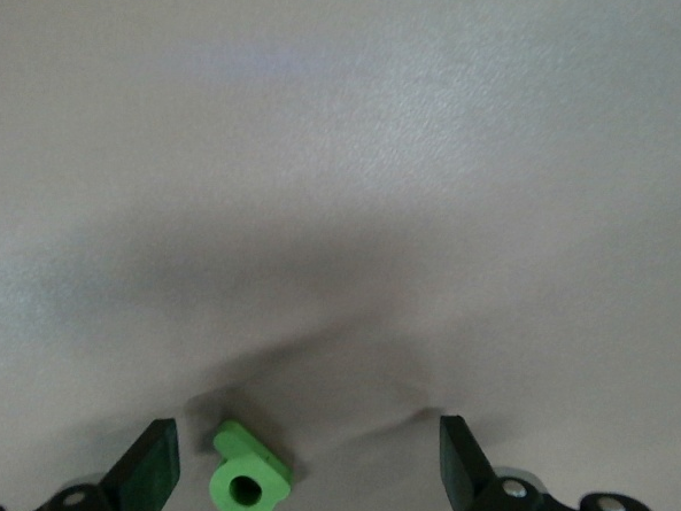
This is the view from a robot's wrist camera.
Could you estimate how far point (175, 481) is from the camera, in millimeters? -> 144 mm
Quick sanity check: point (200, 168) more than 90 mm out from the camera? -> yes
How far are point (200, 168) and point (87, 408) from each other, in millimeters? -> 92 mm
